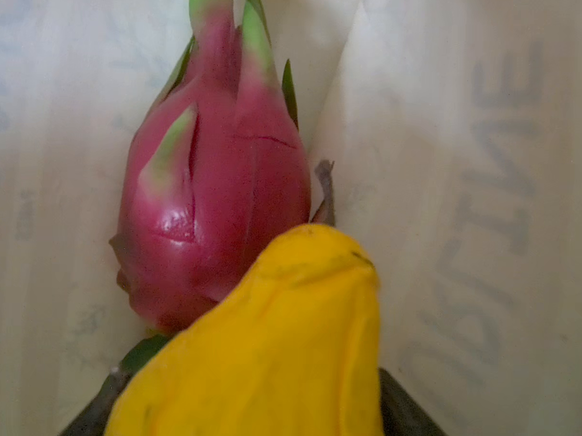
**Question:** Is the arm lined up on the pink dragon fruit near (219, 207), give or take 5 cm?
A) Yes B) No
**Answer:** A)

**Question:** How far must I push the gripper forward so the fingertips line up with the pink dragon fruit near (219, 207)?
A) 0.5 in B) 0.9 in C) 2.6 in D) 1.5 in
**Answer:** D)

